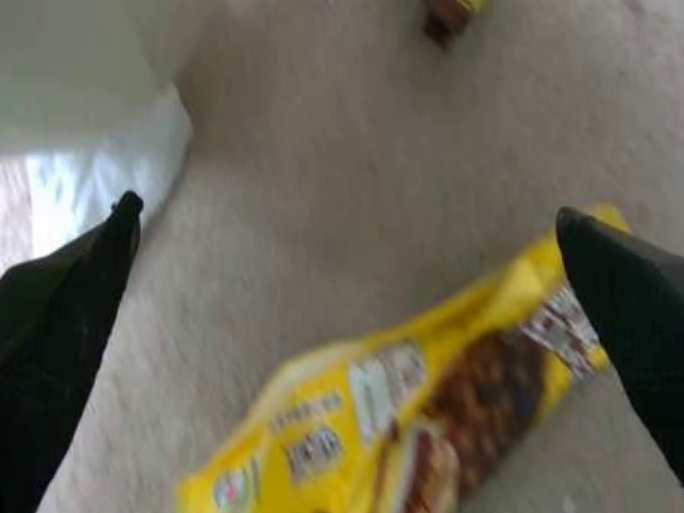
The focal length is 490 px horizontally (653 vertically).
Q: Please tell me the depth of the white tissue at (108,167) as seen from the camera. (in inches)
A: ~10.0 in
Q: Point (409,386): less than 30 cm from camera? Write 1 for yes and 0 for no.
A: 1
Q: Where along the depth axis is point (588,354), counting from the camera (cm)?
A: ~19.1 cm
